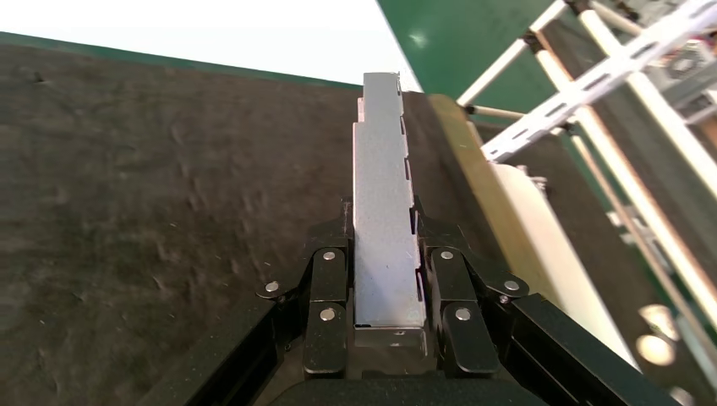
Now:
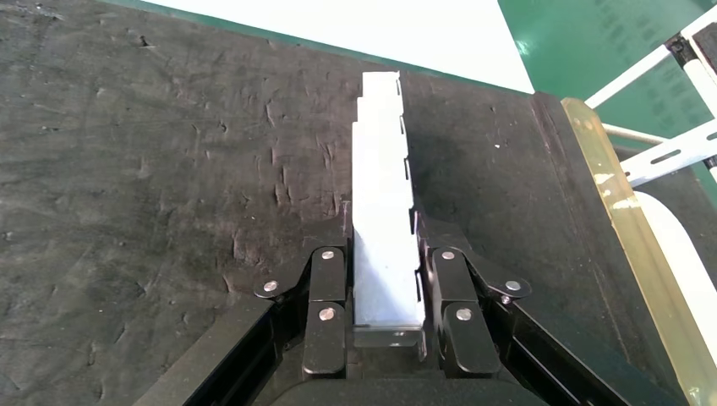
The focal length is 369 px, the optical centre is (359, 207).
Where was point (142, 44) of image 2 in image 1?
[37, 80]
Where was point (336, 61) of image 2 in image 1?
[230, 80]
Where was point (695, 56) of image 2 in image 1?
[542, 47]
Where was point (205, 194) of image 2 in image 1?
[124, 211]
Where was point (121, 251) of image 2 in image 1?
[52, 269]
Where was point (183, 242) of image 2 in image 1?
[111, 253]
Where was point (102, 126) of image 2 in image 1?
[11, 161]
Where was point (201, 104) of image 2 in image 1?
[108, 131]
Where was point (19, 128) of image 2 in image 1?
out of view
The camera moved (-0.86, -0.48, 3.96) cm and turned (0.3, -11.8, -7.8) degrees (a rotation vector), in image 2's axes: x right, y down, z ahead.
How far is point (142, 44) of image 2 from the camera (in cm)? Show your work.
Match in image 1: (37, 80)
Lens distortion: small
Corrected for the turn = (37, 80) rotated by (-0.3, 11.8, 7.8) degrees = (168, 67)
Disparity in x = 168 - 142 = 26 px
Pixels from centre = 168 - 359 = -191 px
Depth = (focal length * move right - pixels from centre * move ahead) / disparity = (369 * (-0.86) - (-191) * 3.96) / 26 = (-317.34 - (-756.36)) / 26 = 439.02 / 26 = 16.9 cm
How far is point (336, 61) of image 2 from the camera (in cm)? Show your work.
Match in image 1: (230, 80)
Lens distortion: small
Corrected for the turn = (230, 80) rotated by (-0.3, 11.8, 7.8) degrees = (328, 77)
Disparity in y = 77 - 61 = 16 px
Pixels from centre = 77 - 207 = -130 px
Depth = (focal length * move down - pixels from centre * move ahead) / disparity = (369 * (-0.48) - (-130) * 3.96) / 16 = (-177.12 - (-514.8)) / 16 = 337.68 / 16 = 21.1 cm
